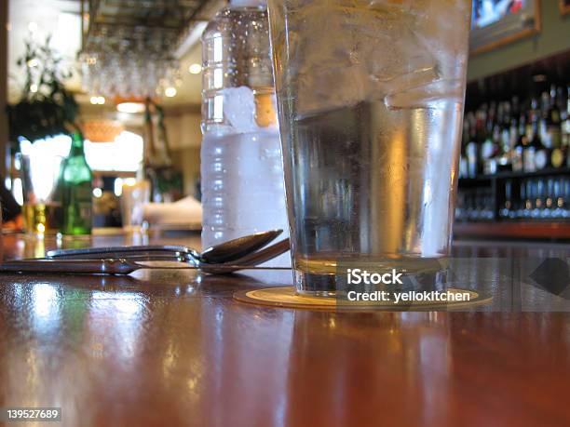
Length of the straight line joining the spoon at (x=183, y=251) and the ice cube at (x=239, y=108) (centimeters)? Return JSON. -> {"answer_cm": 13.5}
longest dimension the paper coaster at (x=332, y=303)
Answer in centimeters. Return JSON. -> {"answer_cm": 10.2}
